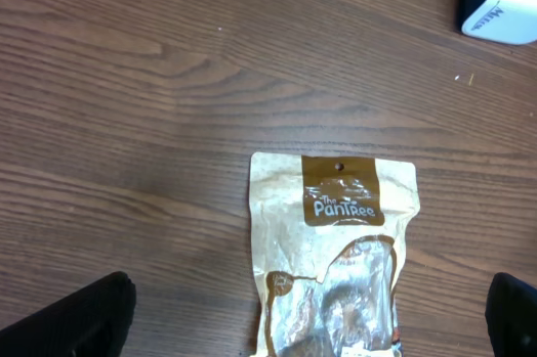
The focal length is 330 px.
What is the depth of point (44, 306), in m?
0.248
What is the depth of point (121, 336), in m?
0.087
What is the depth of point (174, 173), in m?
0.272
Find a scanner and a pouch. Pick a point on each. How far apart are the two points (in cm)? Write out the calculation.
Scanner: at (520, 12), depth ≈ 29.8 cm
Pouch: at (330, 243), depth ≈ 27.2 cm
Difference across the image ≈ 26.7 cm
Depth difference = 29.8 - 27.2 = 2.6 cm
Straight-line distance = √(difference across the image² + depth difference²) = √(26.7² + 2.6²) = 26.8 cm
